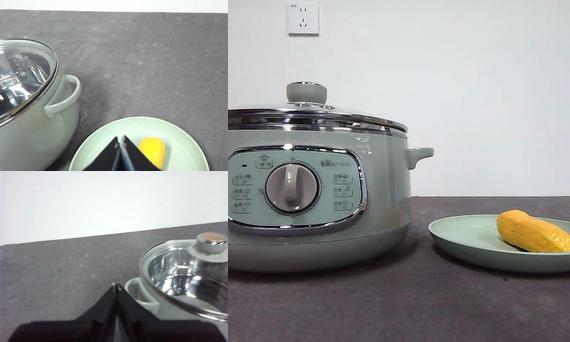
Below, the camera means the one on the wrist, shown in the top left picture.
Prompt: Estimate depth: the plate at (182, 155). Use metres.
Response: 0.346

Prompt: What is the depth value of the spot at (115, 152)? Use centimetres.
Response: 10.6

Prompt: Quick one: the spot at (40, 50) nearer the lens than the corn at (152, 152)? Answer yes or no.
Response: no

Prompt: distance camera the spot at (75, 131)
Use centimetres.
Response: 42.5

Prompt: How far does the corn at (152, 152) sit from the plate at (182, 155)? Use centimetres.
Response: 5.9

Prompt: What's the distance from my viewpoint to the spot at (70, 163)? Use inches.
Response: 14.9

